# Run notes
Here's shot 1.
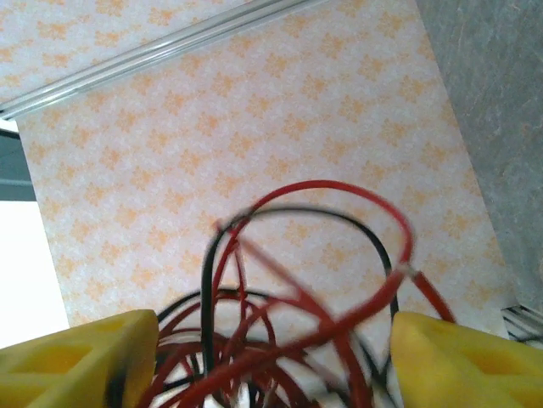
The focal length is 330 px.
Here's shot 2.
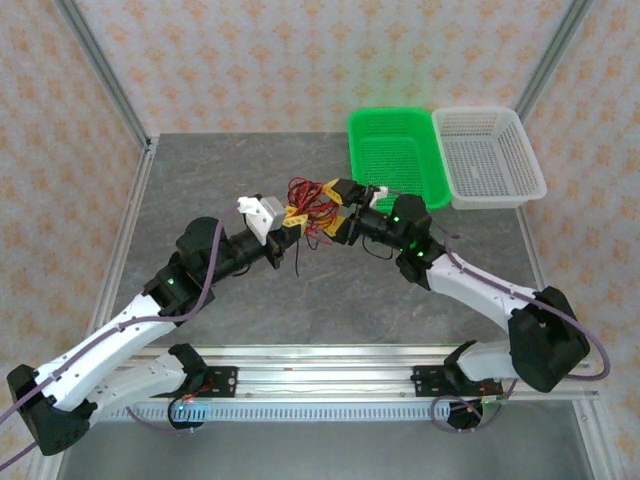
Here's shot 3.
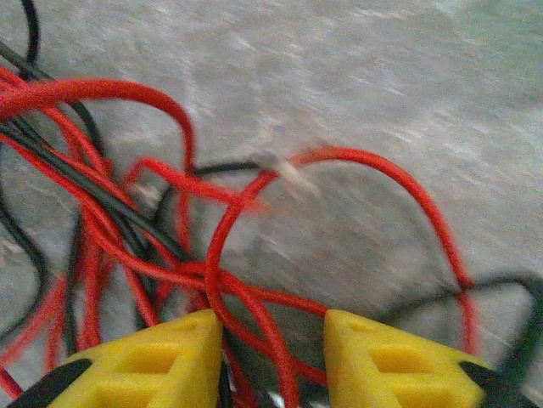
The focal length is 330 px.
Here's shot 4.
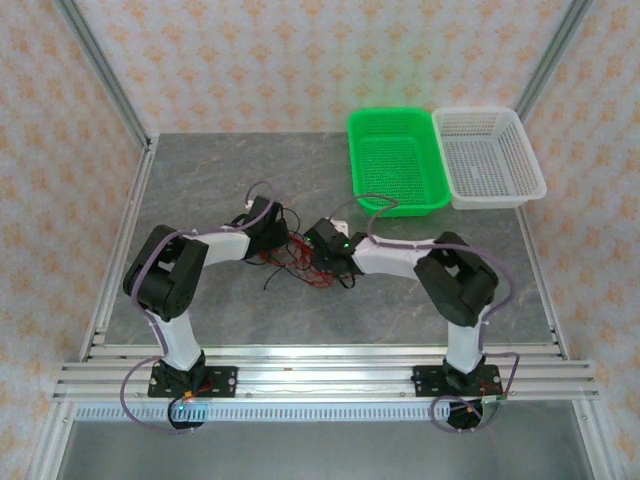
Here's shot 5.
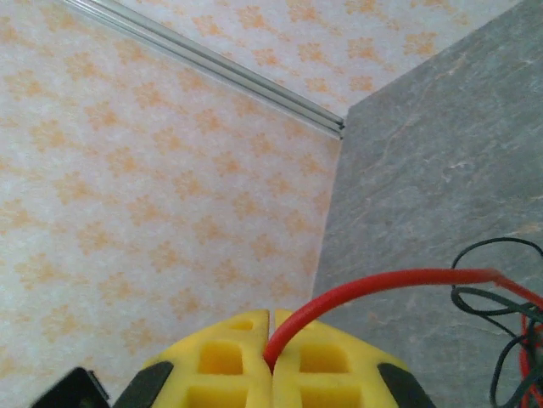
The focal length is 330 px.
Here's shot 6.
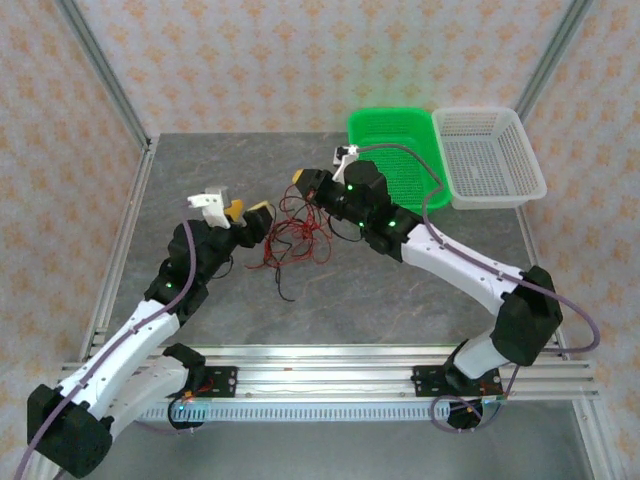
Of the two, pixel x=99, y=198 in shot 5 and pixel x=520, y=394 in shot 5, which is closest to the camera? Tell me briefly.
I'd say pixel x=520, y=394 in shot 5.
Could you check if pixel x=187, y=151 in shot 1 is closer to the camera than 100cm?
Yep
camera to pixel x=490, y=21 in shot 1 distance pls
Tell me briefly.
I'd estimate 40.8cm.
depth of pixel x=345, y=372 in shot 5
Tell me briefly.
The camera is 6.3cm from pixel x=345, y=372 in shot 5.
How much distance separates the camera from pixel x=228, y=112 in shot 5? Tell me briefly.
Its depth is about 70.8cm.
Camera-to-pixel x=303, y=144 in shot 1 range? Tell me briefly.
Around 70.3cm.
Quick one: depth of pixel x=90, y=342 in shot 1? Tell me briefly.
That's 7.1cm.
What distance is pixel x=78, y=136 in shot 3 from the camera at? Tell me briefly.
10.6cm, roughly.
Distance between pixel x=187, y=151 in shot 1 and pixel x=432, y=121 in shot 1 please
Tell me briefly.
I get 51.9cm.
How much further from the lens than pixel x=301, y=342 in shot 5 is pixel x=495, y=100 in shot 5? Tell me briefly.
Estimated 34.4cm.
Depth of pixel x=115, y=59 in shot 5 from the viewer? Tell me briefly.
Its depth is about 62.3cm.
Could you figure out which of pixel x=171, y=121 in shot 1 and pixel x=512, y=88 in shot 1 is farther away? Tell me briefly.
Pixel x=171, y=121 in shot 1, I'd say.
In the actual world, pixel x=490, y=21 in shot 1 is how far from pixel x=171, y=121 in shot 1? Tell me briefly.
Looks like 60.9cm.
